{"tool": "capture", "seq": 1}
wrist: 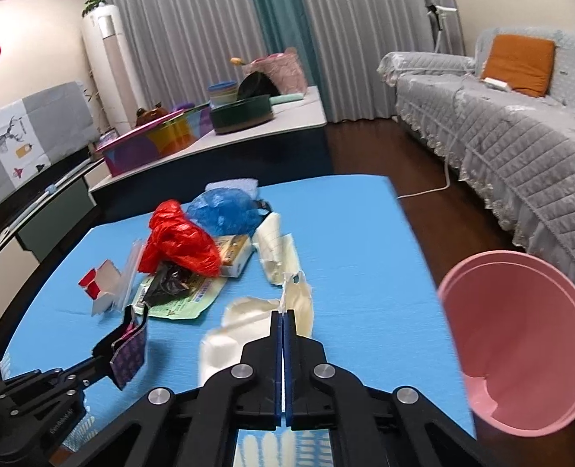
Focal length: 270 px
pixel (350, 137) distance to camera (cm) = 175.6
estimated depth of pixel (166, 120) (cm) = 50.4
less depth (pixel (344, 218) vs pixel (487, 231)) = pixel (344, 218)
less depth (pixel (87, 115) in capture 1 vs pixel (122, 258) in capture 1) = pixel (122, 258) in capture 1
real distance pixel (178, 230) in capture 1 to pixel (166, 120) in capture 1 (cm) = 36.4
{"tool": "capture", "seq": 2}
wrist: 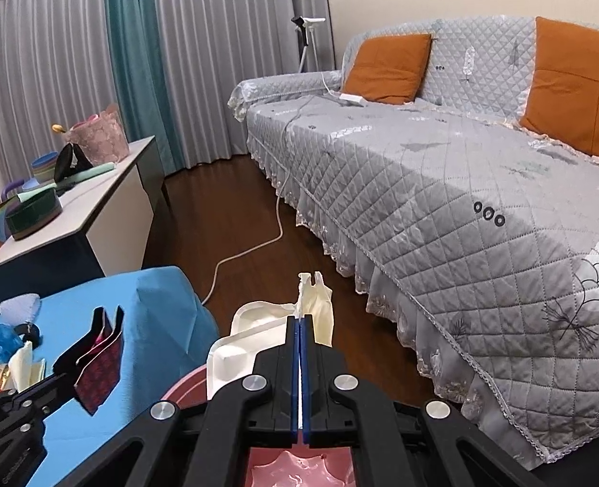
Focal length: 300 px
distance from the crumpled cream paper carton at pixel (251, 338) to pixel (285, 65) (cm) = 235.8
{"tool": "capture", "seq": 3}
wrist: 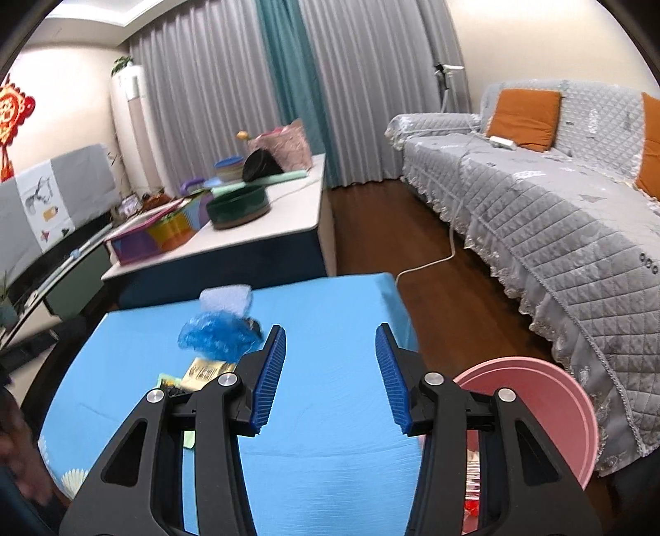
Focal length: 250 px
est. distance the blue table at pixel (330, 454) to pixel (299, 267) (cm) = 31.2
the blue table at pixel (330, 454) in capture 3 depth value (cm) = 19.6
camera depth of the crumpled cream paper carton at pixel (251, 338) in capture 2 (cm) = 20.4
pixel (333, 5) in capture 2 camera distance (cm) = 176.3
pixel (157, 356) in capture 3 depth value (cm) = 34.3
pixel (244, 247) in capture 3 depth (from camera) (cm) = 42.3
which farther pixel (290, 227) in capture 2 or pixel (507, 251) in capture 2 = pixel (290, 227) in capture 2
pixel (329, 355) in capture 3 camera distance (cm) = 30.5
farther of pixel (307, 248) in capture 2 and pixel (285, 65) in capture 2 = pixel (285, 65) in capture 2
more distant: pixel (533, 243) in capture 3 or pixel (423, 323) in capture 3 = pixel (423, 323) in capture 3
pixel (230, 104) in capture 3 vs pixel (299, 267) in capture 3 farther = pixel (230, 104) in capture 3
